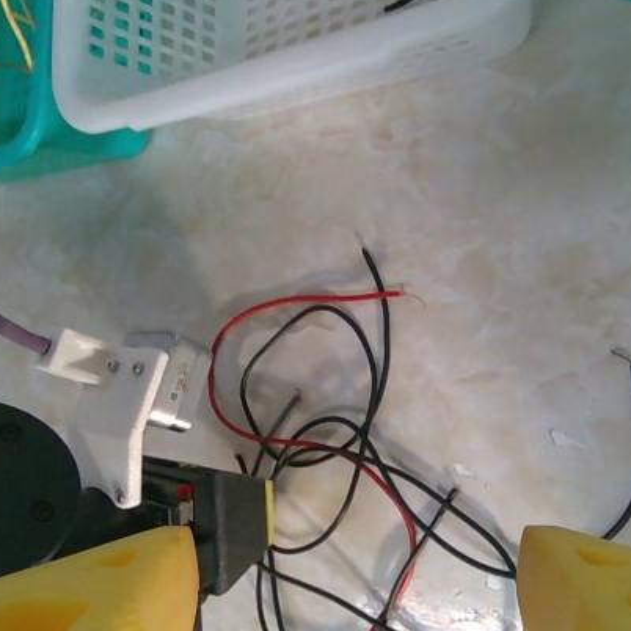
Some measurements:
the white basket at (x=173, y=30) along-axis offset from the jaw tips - 34.1 cm
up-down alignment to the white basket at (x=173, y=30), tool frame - up: 7.1 cm
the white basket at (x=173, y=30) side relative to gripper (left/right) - left
